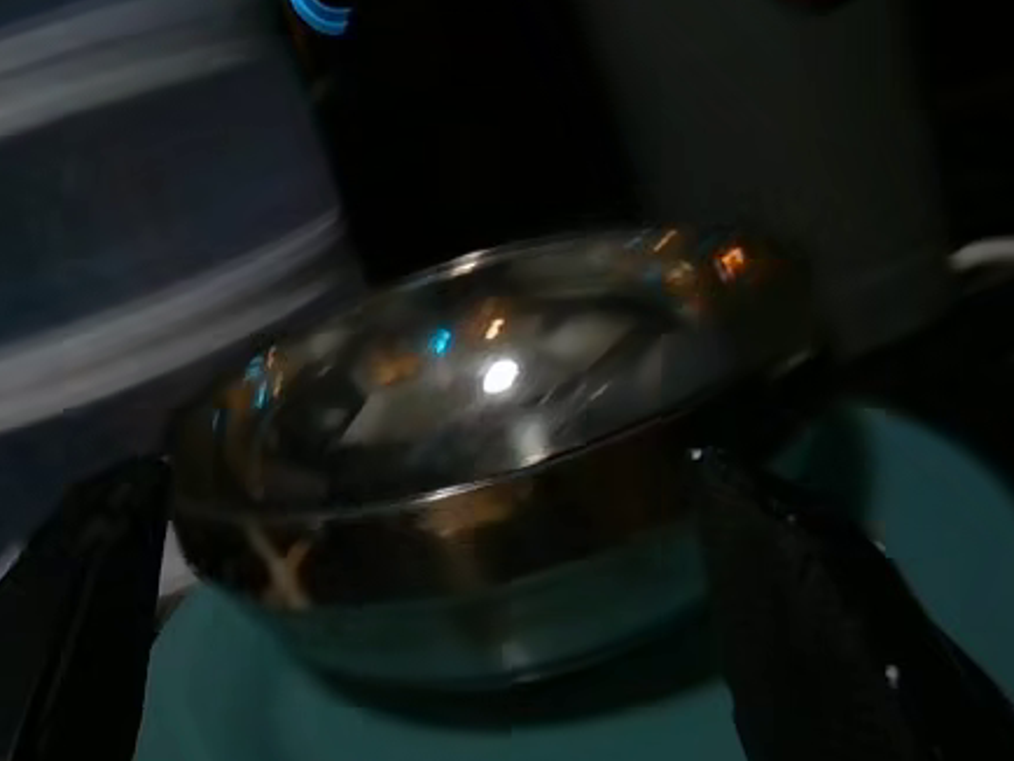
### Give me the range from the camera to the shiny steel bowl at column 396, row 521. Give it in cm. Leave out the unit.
17.7

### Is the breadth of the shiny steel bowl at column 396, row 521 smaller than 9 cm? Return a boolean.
False

